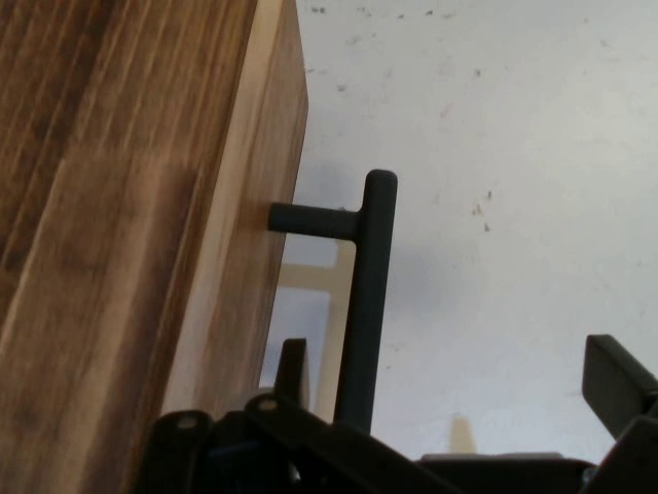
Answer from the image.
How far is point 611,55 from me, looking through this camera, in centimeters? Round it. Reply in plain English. Relative to the camera, point 611,55 sits at a depth of 38cm.
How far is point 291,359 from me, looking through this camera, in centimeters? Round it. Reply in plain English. Relative to the camera, point 291,359 sits at a depth of 16cm.
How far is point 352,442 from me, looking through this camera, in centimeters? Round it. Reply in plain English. Relative to the camera, point 352,442 sits at a depth of 11cm.
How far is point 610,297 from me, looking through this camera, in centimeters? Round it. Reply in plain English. Relative to the camera, point 610,297 sits at a depth of 32cm.
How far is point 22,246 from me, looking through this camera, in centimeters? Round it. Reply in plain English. Relative to the camera, point 22,246 sits at a depth of 20cm.
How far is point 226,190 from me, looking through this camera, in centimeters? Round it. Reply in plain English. Relative to the camera, point 226,190 sits at a depth of 21cm.
